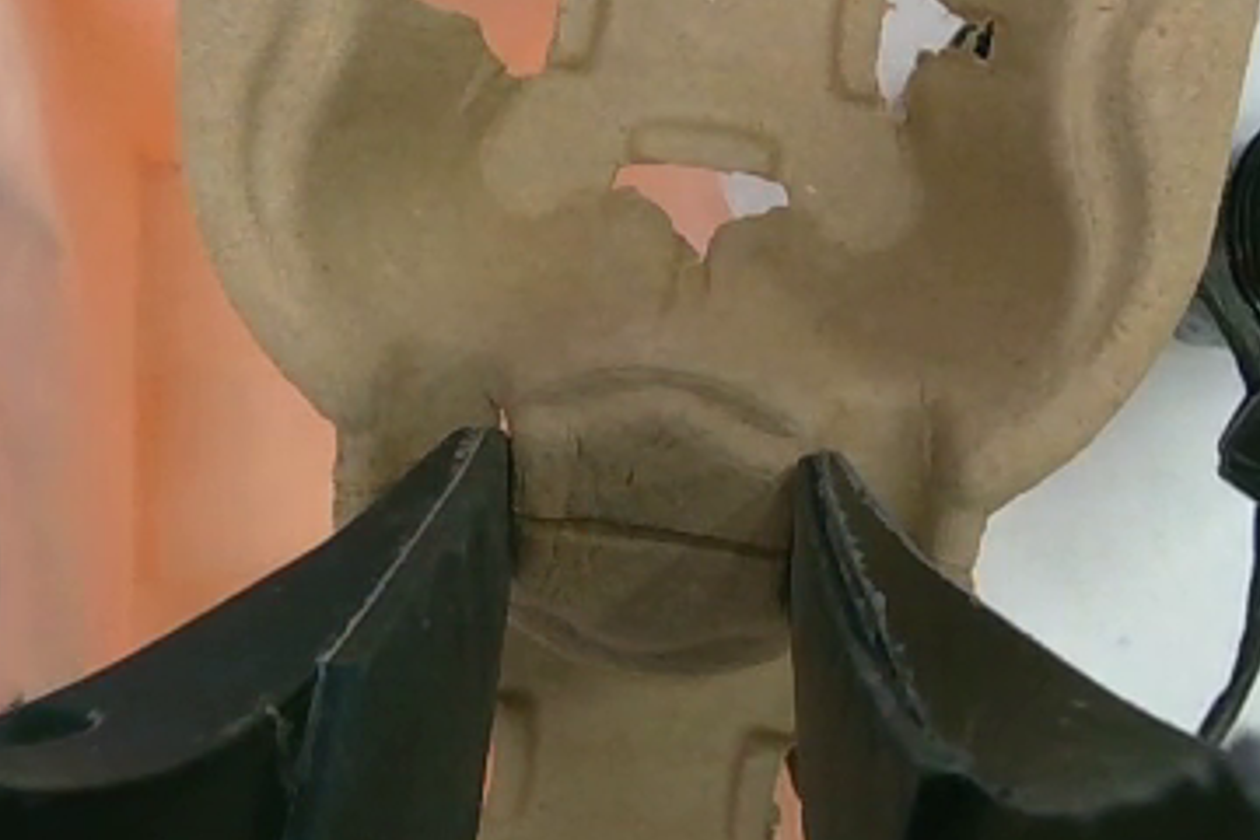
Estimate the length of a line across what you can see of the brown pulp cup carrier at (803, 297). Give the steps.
True span ≈ 9.8 cm
Edge pixels: (236, 297), (1188, 297)
Span in pixels = 1188 − 236 = 952 px
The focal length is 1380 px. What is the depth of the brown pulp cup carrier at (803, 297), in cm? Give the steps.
Distance = focal length × true span / span in pixels = 1380 × 9.8 / 952 = 14.2 cm
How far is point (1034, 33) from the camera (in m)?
0.14
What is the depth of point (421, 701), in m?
0.10
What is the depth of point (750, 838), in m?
0.17
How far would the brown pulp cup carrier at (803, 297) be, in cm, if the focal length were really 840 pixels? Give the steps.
Distance = focal length × true span / span in pixels = 840 × 9.8 / 952 = 8.6 cm
